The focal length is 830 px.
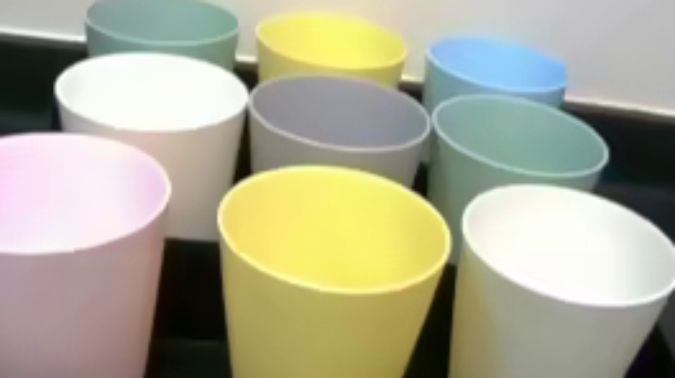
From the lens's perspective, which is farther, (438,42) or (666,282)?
(438,42)

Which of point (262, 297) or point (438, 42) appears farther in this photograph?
point (438, 42)

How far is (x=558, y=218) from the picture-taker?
1.008 feet

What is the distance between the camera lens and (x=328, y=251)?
0.30 meters

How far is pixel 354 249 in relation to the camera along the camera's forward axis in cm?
30.1

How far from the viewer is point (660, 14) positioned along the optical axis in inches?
19.10

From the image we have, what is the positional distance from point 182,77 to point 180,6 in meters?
0.12

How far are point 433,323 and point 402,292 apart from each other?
0.10m

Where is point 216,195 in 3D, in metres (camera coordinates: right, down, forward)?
(-0.049, 0.003, 0.347)

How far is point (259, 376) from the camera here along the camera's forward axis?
10.50 inches

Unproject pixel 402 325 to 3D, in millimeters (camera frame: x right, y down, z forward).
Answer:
(20, 42, 252)

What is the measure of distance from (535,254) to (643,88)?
240 mm

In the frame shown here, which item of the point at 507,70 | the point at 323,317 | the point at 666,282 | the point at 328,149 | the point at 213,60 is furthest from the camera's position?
the point at 507,70

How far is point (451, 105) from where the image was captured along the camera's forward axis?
1.254 ft

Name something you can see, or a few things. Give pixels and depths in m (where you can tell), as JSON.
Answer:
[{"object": "yellow cup", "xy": [328, 284]}, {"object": "white cup", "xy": [563, 302], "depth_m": 0.245}, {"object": "pink cup", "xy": [44, 261], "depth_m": 0.240}]

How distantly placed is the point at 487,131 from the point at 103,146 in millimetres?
179

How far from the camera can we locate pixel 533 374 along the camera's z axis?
26.4 centimetres

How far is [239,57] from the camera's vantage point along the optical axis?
49.1 cm
